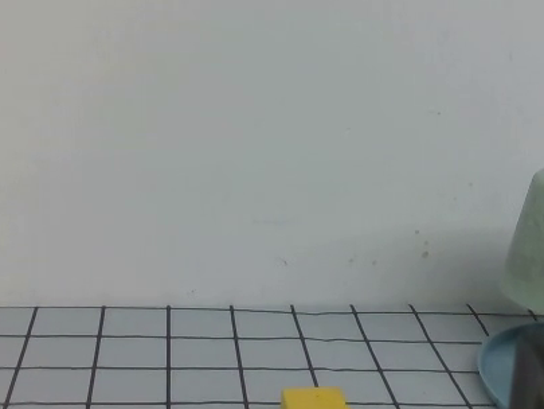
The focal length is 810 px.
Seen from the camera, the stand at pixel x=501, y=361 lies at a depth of 59.2 cm.
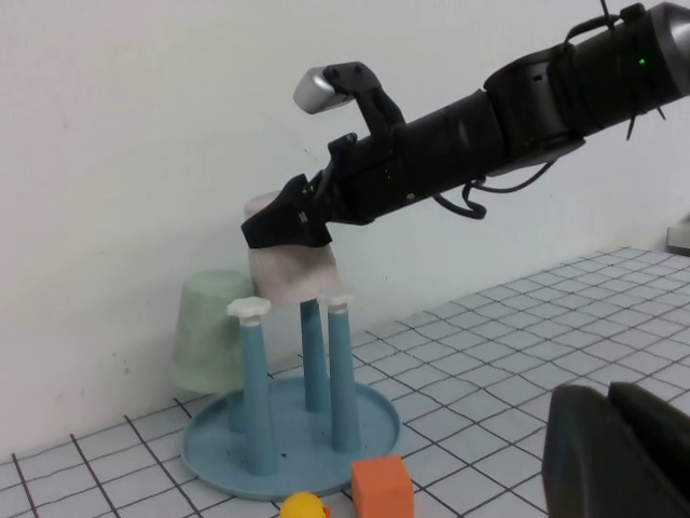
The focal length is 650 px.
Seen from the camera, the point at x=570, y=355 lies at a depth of 72.9 cm.
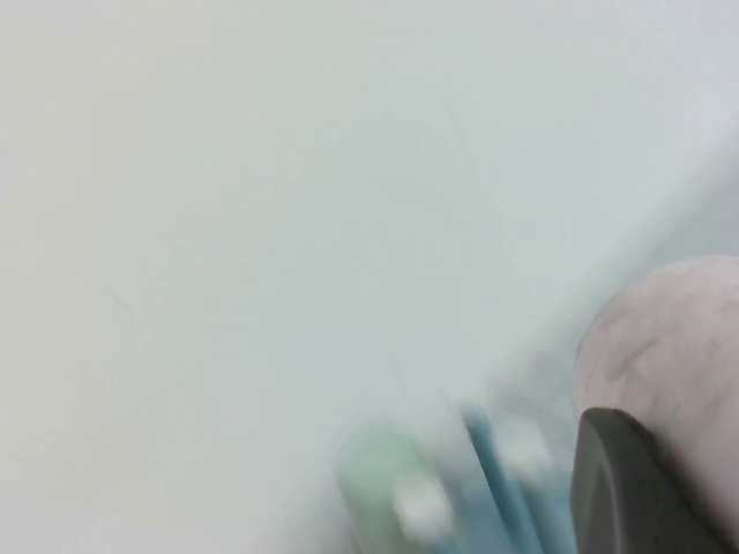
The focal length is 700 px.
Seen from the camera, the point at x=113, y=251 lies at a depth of 45.2 cm.
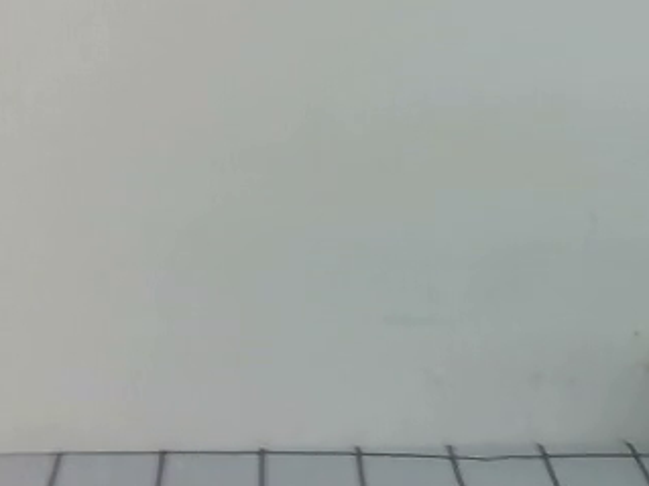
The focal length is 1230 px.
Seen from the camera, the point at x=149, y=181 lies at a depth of 59.2 cm.
